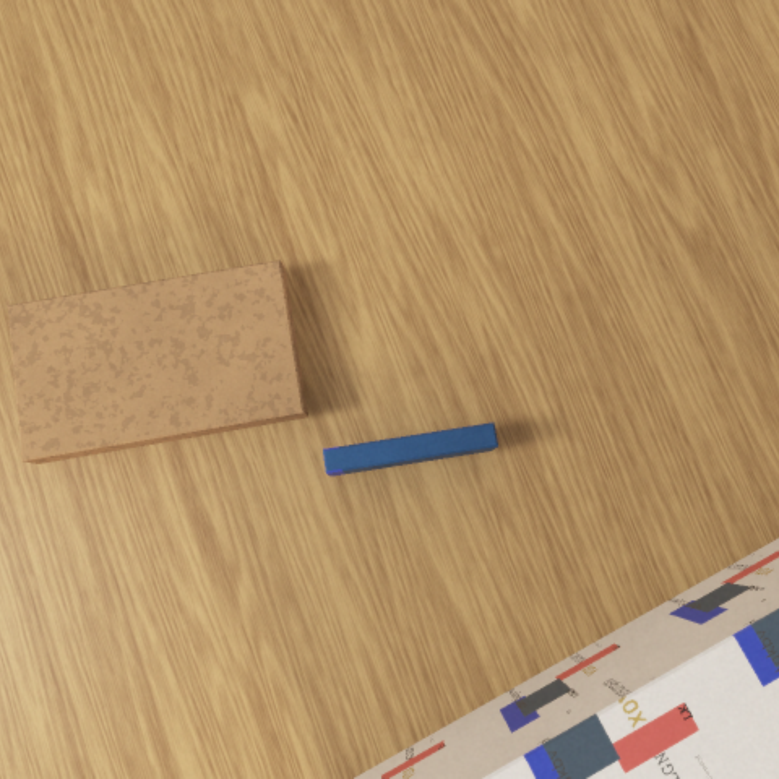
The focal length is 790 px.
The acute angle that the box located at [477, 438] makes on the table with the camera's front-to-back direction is 86 degrees.
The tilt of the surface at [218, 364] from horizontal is 0 degrees.
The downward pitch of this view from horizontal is 80 degrees.
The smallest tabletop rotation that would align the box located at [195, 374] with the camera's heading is 85 degrees.
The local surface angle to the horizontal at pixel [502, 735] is 90 degrees.
